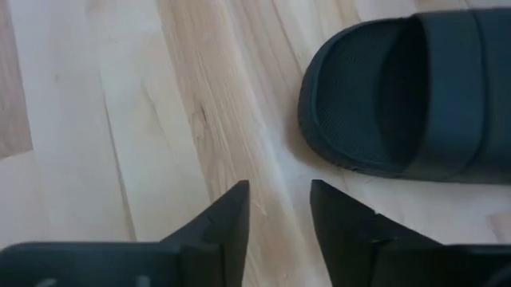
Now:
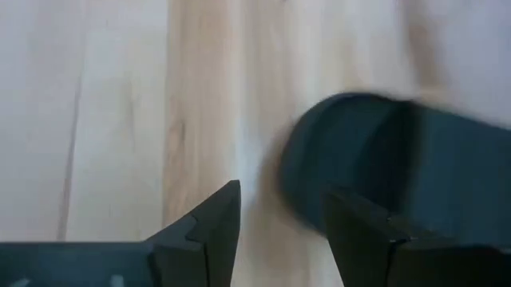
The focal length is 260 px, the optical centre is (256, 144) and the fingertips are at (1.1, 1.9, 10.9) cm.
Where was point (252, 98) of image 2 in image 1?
[258, 64]
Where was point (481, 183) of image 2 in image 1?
out of view
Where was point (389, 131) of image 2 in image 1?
[400, 54]
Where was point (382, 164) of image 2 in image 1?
[403, 89]
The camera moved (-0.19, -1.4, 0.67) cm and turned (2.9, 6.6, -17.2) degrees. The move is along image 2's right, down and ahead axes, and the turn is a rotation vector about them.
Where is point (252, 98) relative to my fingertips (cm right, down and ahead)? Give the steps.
Same point in image 1: (258, 64)
Lens distortion: small
Without the rotation = (258, 64) rotated by (-2.9, -6.6, 17.2) degrees = (250, 78)
Shift in y = 78 - 98 = -20 px
Pixels from centre = 78 - 144 = -66 px
Depth = (focal length · move down - pixels from centre · move ahead) / shift = (260 · (-1.4) - (-66) · 0.67) / (-20) = (-364 - (-44.22)) / (-20) = -319.78 / (-20) = 16.0 cm
Right of the camera = (x - centre x) · depth / focal length = (252 - 256) · 16.0 / 260 = -0.2 cm
Down from the camera = (y - centre y) · depth / focal length = (98 - 144) · 16.0 / 260 = -2.8 cm
From the fingertips = (right, down, depth) - fingertips = (-0.2, -2.8, 16.0) - (1.1, 1.9, 10.9) = (-1.3, -4.7, 5.1) cm
Between the fingers? no
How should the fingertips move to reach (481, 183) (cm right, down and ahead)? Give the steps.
Same point in image 1: out of view, so can't triangulate
Depth ≈ 16.4 cm
Right of the camera ≈ 14.4 cm
Down from the camera ≈ 2.5 cm
From the fingertips = (right, down, depth) - fingertips = (14.4, 2.5, 16.4) - (1.1, 1.9, 10.9) = (13.3, 0.6, 5.5) cm
Between the fingers? no
